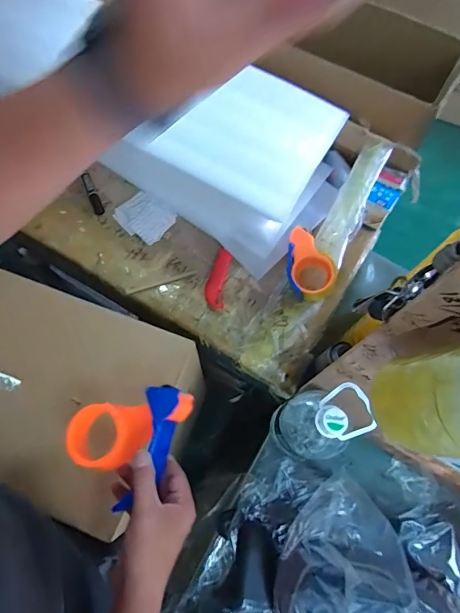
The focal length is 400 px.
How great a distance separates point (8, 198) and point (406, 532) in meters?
0.72

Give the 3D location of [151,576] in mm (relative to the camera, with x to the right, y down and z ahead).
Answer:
(-81, 279, 414)

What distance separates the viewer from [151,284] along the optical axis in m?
0.80

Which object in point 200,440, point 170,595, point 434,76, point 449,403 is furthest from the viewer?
point 200,440

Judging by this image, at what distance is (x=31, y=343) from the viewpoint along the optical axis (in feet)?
2.10

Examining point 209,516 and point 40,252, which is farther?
point 40,252

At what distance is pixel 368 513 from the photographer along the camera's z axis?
0.65 metres

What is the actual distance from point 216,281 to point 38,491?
1.524 ft

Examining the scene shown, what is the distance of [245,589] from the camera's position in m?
0.63

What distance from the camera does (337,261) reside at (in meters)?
0.79

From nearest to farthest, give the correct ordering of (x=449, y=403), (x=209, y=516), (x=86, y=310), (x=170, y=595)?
(x=449, y=403) → (x=86, y=310) → (x=170, y=595) → (x=209, y=516)

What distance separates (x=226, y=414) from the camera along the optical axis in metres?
1.38

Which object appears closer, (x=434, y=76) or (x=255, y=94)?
(x=255, y=94)

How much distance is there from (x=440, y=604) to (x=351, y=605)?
0.631 feet

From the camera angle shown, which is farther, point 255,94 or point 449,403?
point 255,94

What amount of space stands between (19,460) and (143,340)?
239 mm

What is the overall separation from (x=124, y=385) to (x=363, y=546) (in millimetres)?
442

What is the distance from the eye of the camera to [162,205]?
33.45 inches

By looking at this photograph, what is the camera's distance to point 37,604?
1.038 ft

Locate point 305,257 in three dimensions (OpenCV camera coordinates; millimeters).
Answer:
(145, -95, 757)

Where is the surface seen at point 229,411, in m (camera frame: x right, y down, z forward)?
(-0.003, 0.363, 1.375)

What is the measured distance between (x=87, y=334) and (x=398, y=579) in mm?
582

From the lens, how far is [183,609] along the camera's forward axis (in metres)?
0.69
